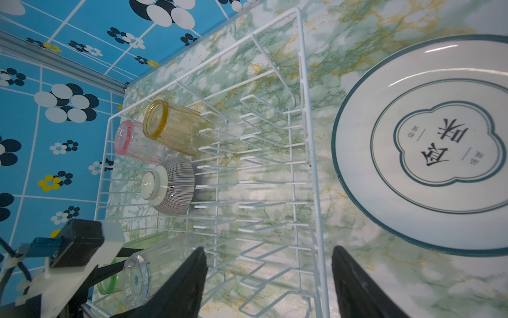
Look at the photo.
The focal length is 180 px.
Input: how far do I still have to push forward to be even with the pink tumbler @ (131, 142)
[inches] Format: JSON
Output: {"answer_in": 9.8}
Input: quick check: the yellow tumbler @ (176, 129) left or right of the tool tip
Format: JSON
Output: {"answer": "left"}
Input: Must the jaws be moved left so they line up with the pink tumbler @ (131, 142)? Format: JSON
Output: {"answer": true}
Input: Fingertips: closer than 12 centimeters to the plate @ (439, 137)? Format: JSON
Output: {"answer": false}
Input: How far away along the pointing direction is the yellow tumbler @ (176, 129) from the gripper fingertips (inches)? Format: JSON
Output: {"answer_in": 8.4}
